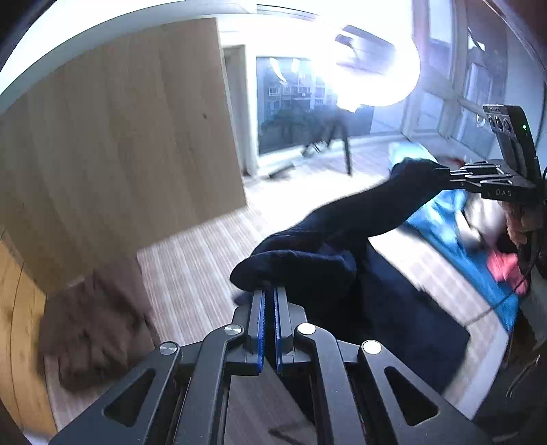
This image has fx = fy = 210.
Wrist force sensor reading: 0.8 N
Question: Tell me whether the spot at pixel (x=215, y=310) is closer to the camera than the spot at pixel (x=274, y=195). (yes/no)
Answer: yes

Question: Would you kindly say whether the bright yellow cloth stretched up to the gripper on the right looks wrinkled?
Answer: That cloth is navy, not yellow.

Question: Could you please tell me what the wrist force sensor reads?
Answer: The wrist force sensor reads 0.8 N.

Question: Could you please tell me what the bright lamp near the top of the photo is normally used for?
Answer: Lighting up the area

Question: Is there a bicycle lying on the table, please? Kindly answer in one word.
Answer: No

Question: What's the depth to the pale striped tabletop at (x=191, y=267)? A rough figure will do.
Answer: approx. 31 cm

